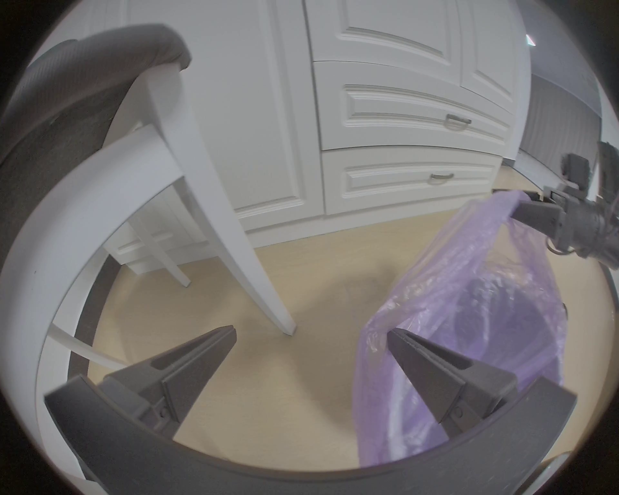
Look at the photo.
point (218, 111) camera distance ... 24 centimeters.
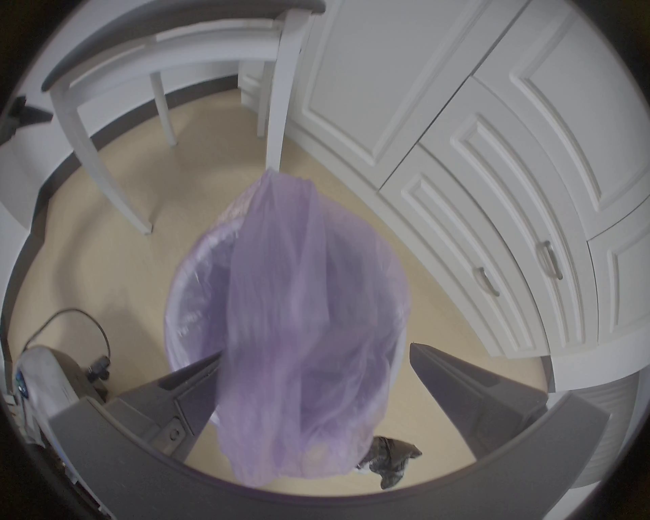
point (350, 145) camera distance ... 44 centimeters.
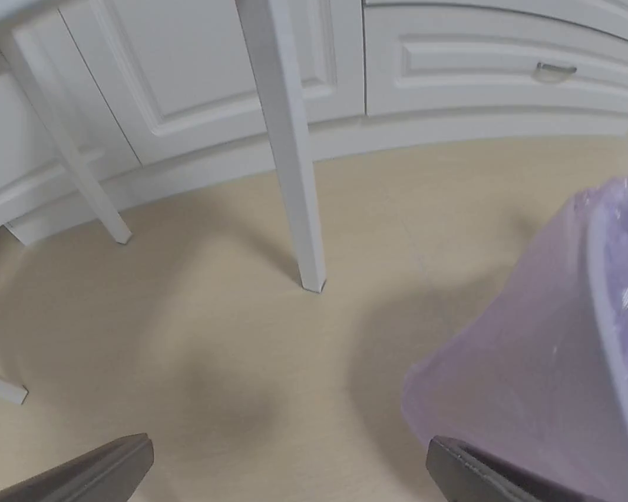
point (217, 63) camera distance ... 40 centimeters.
